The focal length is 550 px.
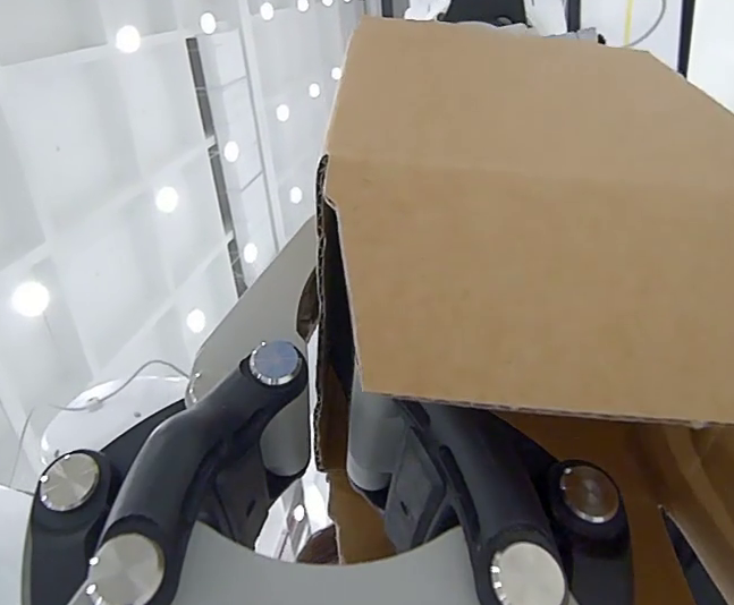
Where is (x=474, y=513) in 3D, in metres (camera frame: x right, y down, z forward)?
(0.012, 0.025, 0.070)

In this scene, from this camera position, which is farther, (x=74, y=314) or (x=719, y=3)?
(x=74, y=314)

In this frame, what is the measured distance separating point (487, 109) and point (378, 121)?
2.4 cm

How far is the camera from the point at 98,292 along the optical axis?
420.8 centimetres

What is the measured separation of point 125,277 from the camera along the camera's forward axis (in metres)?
4.42

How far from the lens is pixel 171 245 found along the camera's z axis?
481.0 centimetres

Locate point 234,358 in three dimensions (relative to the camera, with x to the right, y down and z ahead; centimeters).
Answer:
(-2.3, 0.9, 9.4)

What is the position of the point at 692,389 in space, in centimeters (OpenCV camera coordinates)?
(4.1, 1.1, 7.2)

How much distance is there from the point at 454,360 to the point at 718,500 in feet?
0.26

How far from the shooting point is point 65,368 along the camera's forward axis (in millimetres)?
4027

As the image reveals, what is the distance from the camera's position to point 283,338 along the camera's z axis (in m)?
0.10

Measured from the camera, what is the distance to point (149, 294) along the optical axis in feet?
15.24

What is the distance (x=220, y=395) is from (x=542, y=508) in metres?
0.05

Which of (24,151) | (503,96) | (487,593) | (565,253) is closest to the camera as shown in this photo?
(487,593)

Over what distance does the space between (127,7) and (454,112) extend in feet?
16.76

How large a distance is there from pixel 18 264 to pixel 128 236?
926 mm

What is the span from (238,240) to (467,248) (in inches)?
224.69

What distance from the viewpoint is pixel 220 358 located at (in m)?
0.10

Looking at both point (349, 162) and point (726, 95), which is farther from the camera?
point (726, 95)

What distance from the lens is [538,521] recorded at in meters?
0.07

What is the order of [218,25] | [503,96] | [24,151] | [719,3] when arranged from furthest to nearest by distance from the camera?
[218,25], [24,151], [719,3], [503,96]

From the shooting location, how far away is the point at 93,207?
13.452ft

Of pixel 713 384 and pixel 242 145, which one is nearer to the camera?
pixel 713 384
